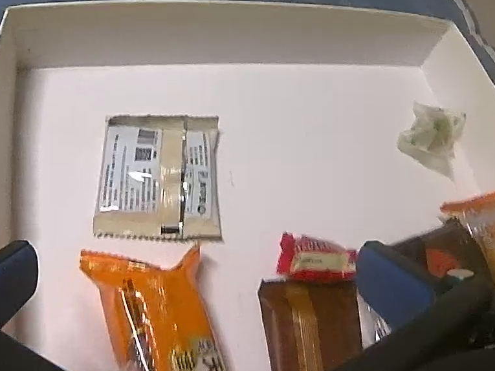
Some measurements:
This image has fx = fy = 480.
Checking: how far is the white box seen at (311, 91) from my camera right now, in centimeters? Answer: 32.8 centimeters
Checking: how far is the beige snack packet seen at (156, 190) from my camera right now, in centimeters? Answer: 26.2 centimeters
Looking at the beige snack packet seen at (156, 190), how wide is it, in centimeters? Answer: 6.5 centimeters
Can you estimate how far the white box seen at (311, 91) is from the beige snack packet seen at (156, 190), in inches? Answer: 5.3 inches
